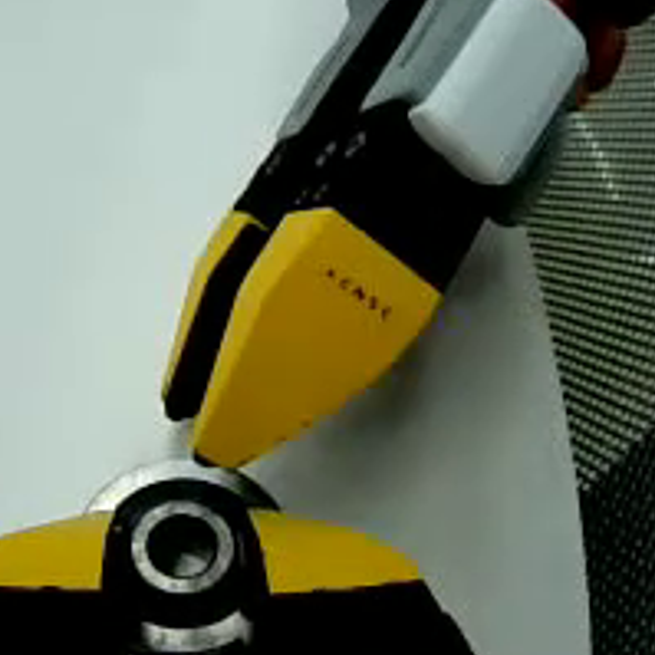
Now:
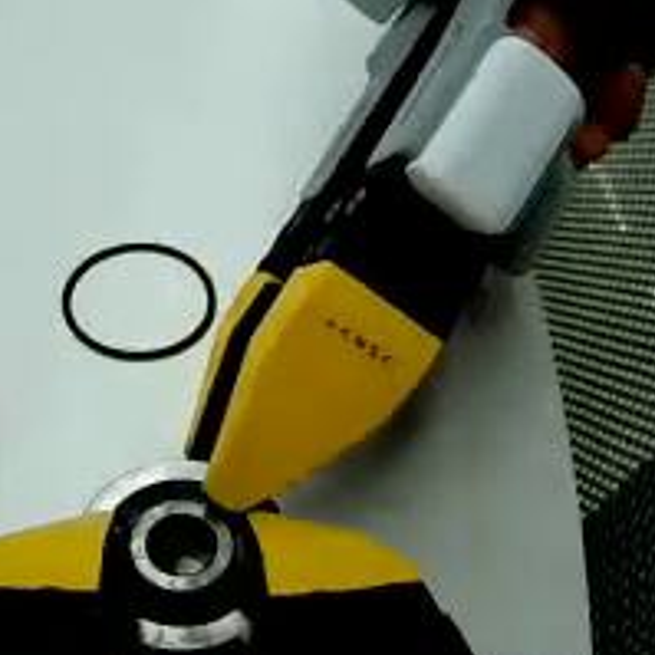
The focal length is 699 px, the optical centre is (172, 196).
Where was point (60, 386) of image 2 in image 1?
[54, 383]
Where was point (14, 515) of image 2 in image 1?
[13, 514]
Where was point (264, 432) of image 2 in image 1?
moved
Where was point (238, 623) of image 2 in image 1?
[240, 625]
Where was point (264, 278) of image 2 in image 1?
moved
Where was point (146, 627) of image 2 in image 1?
[149, 629]
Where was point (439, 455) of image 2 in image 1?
[438, 445]
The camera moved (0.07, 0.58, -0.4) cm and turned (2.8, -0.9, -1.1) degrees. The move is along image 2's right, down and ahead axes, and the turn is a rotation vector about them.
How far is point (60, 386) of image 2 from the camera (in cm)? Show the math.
Match in image 1: (54, 383)
Lens distortion: too large to triangulate
Estimated depth ≈ 17.3 cm
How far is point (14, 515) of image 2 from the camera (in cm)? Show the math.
Match in image 1: (13, 514)
Lens distortion: too large to triangulate
Estimated depth ≈ 14.4 cm
